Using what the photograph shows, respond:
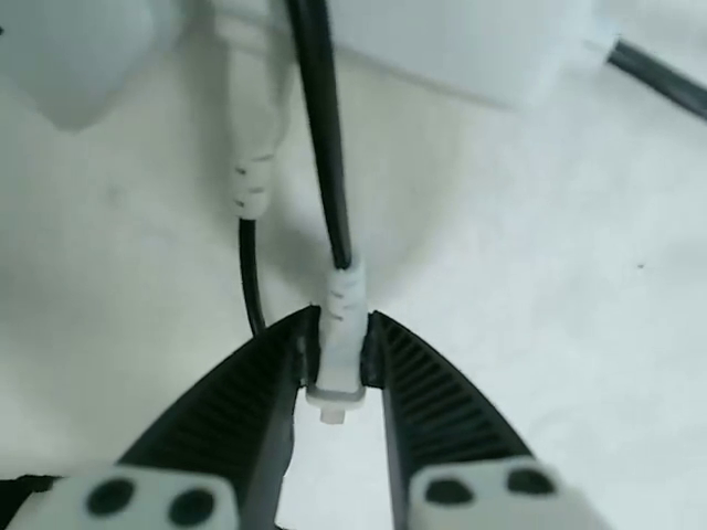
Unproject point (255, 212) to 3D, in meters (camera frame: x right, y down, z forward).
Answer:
(-0.020, -0.010, 0.111)

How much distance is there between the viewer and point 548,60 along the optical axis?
0.09 meters

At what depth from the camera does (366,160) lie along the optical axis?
0.11 m

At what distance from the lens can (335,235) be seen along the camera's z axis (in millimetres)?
110

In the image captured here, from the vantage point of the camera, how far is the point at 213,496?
0.240 feet

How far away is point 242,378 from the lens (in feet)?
0.34

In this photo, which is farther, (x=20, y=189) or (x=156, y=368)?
(x=156, y=368)

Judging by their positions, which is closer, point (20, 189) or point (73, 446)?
point (20, 189)

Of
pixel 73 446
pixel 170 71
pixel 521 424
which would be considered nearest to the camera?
pixel 170 71

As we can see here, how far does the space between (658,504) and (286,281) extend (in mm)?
139

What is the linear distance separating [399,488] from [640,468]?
0.356 ft

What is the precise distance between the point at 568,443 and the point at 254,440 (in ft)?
0.34

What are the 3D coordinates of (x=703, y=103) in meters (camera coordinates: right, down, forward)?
(0.066, -0.029, 0.094)

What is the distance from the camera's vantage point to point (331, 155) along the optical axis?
0.10 m

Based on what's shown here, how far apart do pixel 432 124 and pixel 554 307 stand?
0.180ft

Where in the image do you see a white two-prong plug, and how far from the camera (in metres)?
(344, 289), 0.118 metres

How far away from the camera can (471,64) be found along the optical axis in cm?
9.2

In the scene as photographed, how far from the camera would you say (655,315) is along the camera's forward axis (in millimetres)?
121
